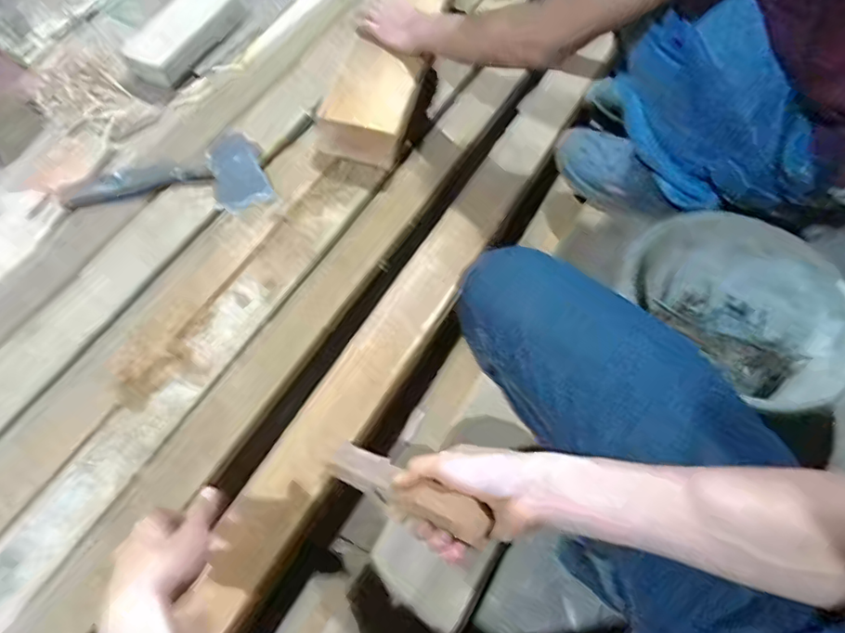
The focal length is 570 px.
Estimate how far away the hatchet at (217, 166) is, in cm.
78.4
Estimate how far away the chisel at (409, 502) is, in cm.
52.7
